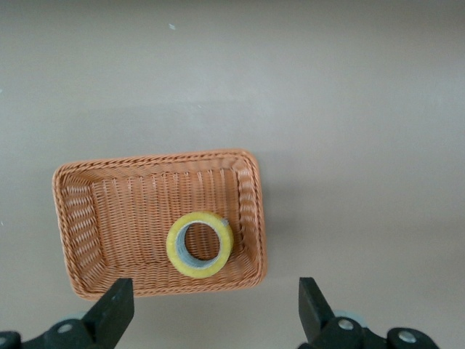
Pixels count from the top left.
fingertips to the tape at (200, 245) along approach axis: 36.7 cm.
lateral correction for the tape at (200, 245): 5.6 cm left.
